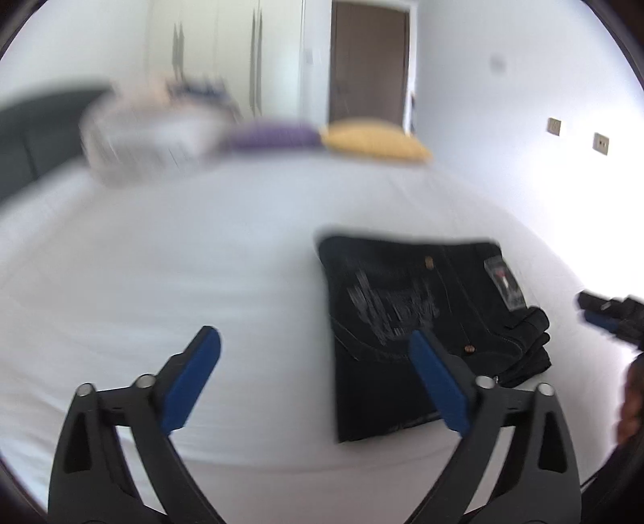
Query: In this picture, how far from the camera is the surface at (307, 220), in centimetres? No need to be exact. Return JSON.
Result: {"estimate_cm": 57}
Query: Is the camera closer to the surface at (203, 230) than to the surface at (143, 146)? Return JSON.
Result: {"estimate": true}
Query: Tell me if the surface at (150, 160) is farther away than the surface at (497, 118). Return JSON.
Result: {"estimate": false}
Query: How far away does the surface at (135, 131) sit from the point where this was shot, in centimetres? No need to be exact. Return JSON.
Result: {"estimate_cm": 71}
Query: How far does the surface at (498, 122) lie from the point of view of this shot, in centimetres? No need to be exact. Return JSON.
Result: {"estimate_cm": 158}
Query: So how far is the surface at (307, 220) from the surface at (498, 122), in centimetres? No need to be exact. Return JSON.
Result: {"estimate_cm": 229}
